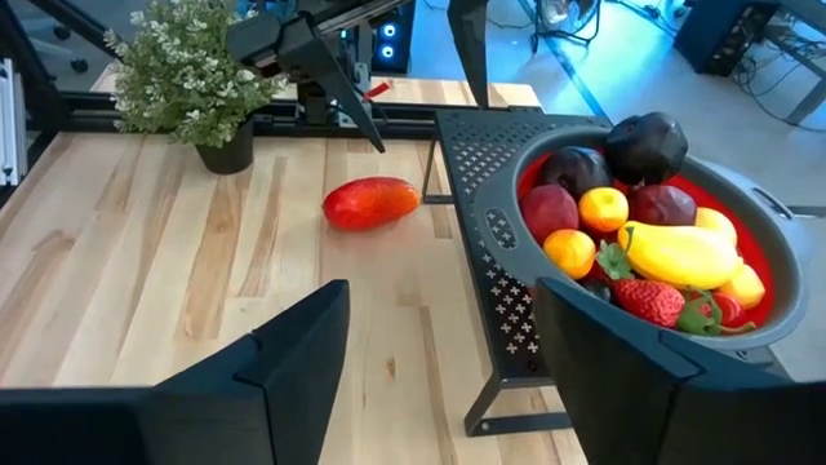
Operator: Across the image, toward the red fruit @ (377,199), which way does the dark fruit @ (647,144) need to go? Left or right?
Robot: left
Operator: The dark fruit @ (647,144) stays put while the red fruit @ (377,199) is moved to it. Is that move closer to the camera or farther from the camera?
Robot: closer
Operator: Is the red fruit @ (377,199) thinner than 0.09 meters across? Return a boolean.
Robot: true
